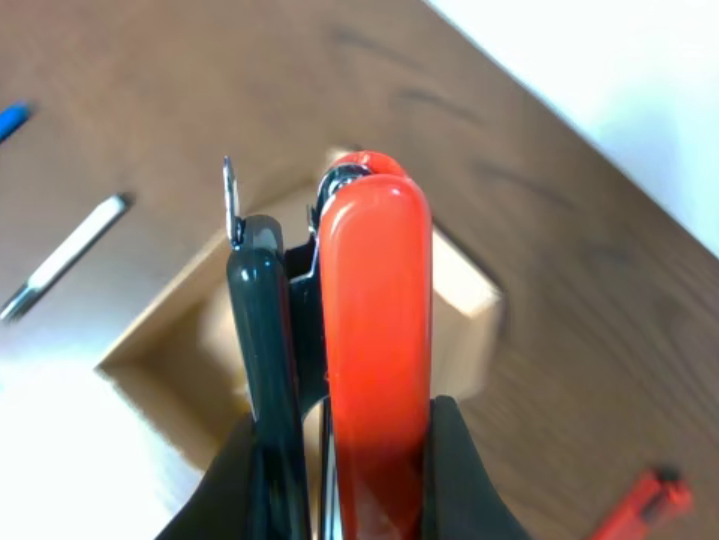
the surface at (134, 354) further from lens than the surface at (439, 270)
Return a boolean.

False

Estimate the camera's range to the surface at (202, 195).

17.4 inches.

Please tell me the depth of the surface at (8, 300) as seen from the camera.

16.0 inches, roughly.

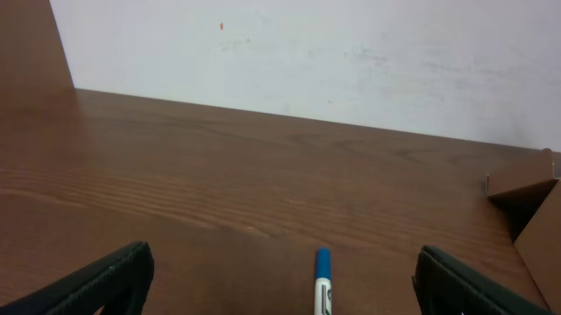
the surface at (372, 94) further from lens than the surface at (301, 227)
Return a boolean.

True

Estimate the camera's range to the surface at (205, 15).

21.2 inches.

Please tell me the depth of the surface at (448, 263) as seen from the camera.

3.1 inches, roughly.

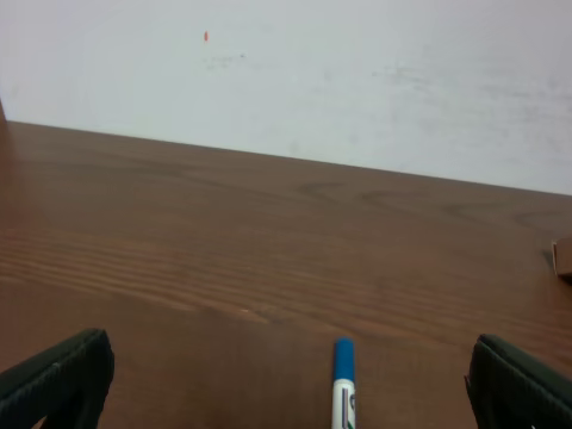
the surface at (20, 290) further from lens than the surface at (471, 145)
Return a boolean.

False

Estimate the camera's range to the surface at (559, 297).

15.1 inches.

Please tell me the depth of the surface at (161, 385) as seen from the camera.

10.5 inches, roughly.

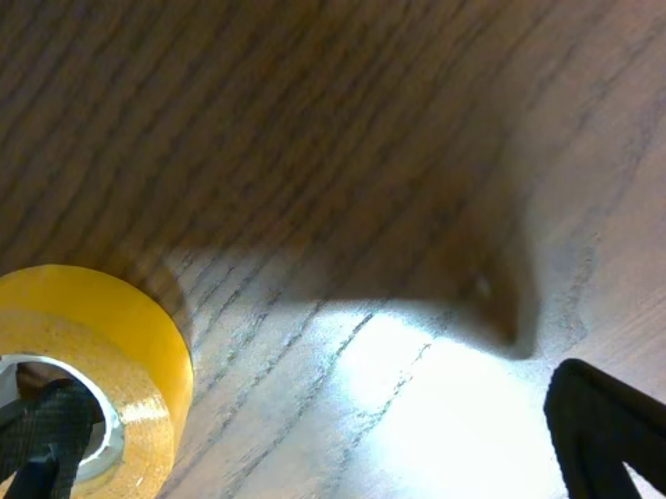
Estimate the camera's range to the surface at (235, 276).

3.7 inches.

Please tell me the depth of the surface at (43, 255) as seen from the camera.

3.5 inches, roughly.

